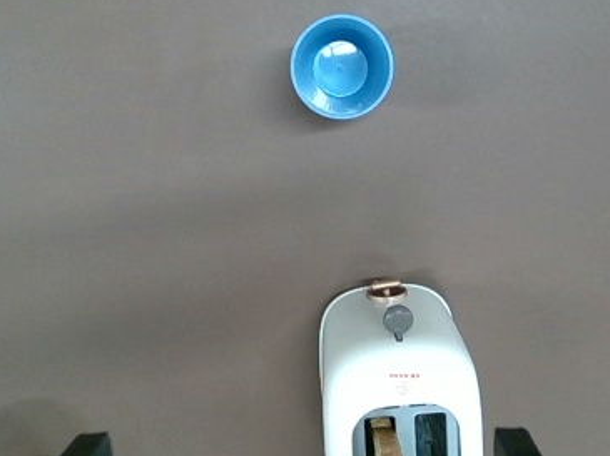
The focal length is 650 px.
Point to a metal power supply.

Not in frame

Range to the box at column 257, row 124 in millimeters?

Not in the image

In the actual world, the spot at pixel column 7, row 403 is how far from the spot at pixel column 214, row 381 in millimeters?

228 mm

Which has more distance from the camera: the spot at pixel column 552, row 331 or the toaster at column 400, row 428?

The spot at pixel column 552, row 331

the spot at pixel column 403, row 385 vs the spot at pixel column 440, row 239, which is further away

The spot at pixel column 440, row 239

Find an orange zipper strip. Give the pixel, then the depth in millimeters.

No orange zipper strip visible

